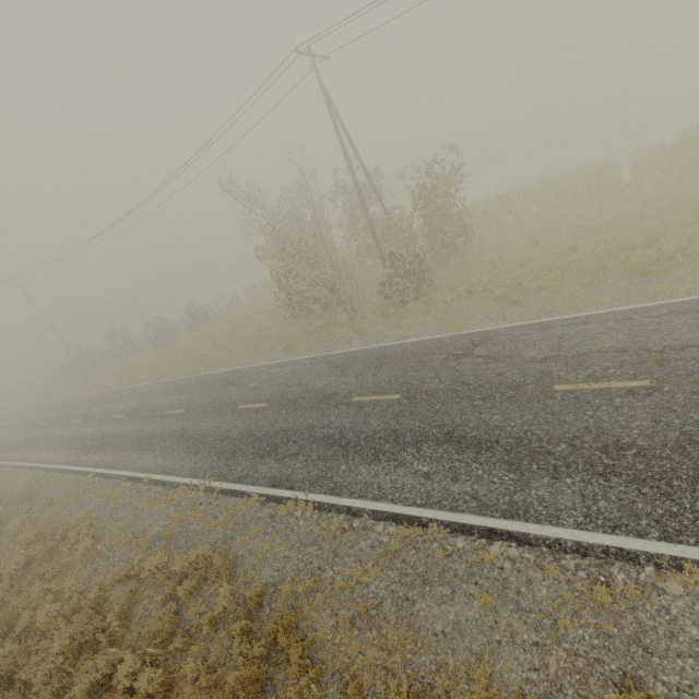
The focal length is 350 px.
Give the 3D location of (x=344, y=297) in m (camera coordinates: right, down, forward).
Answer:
(-0.27, -2.84, 19.12)

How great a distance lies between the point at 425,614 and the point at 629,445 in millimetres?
4757

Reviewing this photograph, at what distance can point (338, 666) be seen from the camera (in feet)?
18.4

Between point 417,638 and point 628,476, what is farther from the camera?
point 628,476

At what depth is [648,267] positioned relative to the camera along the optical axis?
11.1 m

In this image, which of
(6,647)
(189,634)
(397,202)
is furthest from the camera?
(397,202)

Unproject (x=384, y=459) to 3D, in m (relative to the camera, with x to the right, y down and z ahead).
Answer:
(0.89, 2.75, 8.77)

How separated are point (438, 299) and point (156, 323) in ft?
95.9

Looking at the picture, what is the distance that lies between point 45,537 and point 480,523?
14761 mm

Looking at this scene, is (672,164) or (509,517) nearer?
(509,517)

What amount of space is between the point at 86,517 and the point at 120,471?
6.74 feet

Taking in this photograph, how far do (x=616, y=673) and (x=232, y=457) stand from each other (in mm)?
10450

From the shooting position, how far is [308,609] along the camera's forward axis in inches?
258

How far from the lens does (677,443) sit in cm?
612

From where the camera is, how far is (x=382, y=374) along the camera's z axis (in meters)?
12.3

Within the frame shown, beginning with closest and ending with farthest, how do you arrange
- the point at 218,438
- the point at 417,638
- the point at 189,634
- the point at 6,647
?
the point at 417,638 < the point at 189,634 < the point at 6,647 < the point at 218,438

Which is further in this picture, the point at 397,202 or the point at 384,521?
the point at 397,202

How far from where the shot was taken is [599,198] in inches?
725

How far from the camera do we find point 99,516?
1255 cm

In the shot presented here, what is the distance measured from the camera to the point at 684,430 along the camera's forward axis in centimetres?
625

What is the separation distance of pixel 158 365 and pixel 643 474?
29.8 m

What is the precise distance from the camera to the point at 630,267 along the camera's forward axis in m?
11.4
